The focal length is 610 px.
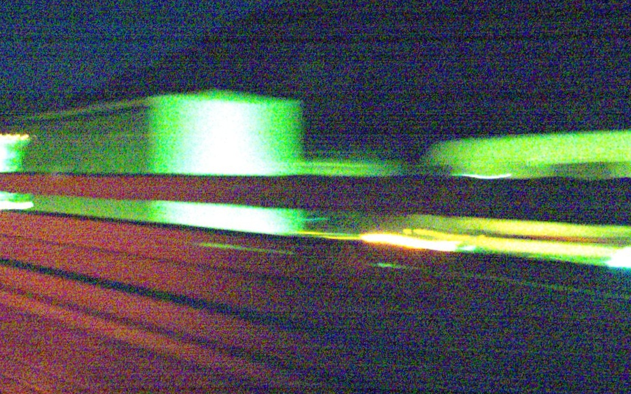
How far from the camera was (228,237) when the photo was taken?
10.2 m

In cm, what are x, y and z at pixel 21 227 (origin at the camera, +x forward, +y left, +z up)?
(1238, 625, -65)

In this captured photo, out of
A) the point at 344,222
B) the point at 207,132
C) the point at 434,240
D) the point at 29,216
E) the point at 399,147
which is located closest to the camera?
the point at 434,240

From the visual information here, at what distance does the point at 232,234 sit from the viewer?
10.3 meters

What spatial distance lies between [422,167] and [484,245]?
15.4 inches

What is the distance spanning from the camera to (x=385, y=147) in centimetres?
1761

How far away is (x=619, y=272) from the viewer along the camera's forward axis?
2140 mm

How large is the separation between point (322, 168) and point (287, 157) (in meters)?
0.25

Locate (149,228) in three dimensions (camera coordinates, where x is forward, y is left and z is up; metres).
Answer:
(9.91, 2.76, -0.52)

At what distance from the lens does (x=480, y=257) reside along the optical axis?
2383mm

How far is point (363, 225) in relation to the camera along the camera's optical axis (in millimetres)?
2828

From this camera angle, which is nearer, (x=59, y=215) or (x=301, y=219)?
(x=301, y=219)

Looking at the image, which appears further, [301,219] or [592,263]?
[301,219]

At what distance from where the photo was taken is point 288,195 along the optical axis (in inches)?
118

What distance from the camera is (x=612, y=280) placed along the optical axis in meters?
2.17

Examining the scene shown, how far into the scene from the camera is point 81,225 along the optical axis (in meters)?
10.9

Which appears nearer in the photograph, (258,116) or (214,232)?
(214,232)

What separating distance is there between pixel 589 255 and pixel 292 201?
1.27 meters

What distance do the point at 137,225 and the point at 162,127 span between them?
5.39 feet

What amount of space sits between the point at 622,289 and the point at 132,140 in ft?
29.6

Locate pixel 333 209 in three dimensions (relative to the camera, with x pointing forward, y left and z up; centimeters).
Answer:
(292, -8, -6)

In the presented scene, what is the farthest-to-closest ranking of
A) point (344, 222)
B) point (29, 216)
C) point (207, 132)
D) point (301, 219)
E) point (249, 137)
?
1. point (29, 216)
2. point (249, 137)
3. point (207, 132)
4. point (301, 219)
5. point (344, 222)

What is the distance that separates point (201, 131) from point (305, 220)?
243 inches
